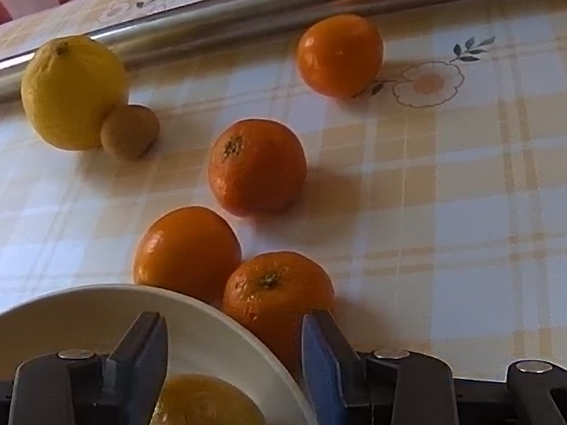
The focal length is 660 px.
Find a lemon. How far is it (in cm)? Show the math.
Pixel: (78, 79)
Edges: (45, 139), (98, 43)
Span in the image = sqrt((98 - 45)**2 + (139 - 43)**2) = 110 px
Real span ~ 5.6 cm
Depth = focal length * real span / span in the image = 660 * 5.6 / 110 = 33.6 cm
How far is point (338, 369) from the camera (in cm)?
10.1
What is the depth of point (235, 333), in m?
0.190
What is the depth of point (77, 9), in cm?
50.6
